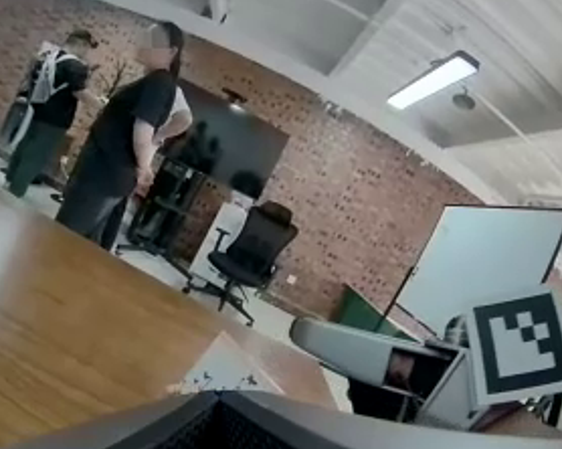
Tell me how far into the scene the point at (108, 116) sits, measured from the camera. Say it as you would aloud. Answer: Four feet
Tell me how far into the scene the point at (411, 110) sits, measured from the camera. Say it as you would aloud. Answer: Twelve feet
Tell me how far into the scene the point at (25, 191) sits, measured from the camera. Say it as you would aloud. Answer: Eight feet
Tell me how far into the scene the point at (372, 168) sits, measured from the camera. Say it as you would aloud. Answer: Twelve feet
